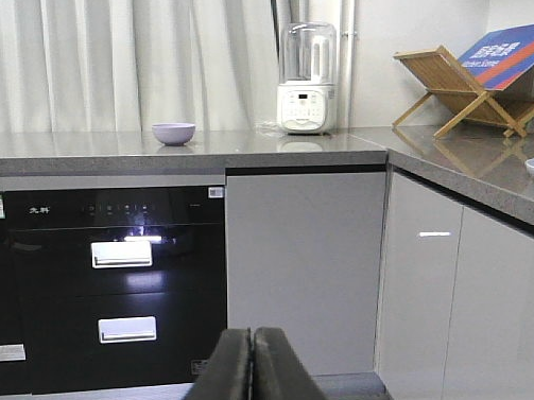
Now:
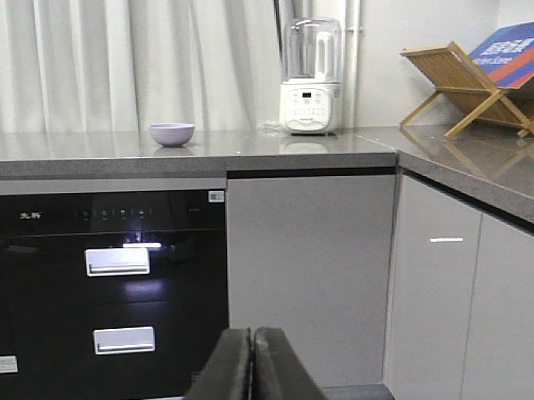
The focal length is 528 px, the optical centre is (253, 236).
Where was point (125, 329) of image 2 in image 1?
[129, 319]
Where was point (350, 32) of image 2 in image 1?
[345, 36]
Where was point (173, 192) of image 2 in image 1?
[175, 188]
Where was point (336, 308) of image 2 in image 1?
[329, 299]
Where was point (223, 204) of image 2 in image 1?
[222, 199]
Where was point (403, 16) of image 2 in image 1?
[396, 21]
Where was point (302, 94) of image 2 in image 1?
[298, 96]
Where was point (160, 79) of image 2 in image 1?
[162, 81]
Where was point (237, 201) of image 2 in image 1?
[235, 196]
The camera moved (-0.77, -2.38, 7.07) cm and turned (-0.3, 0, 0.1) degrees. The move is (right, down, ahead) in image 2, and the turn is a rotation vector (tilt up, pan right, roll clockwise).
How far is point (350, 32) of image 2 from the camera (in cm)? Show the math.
In image 1: (345, 36)
Lens distortion: small
With the camera's turn undone = (345, 36) rotated by (0.3, 0, -0.1) degrees = (345, 33)
Parallax in x = 345 - 350 = -5 px, too small to triangulate
Estimated depth ≈ 188.2 cm
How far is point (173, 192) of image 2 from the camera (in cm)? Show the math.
In image 1: (175, 188)
Lens distortion: small
With the camera's turn undone = (175, 188) rotated by (0.3, 0, -0.1) degrees = (175, 185)
Parallax in y = 185 - 192 = -7 px, too small to triangulate
Estimated depth ≈ 137.6 cm
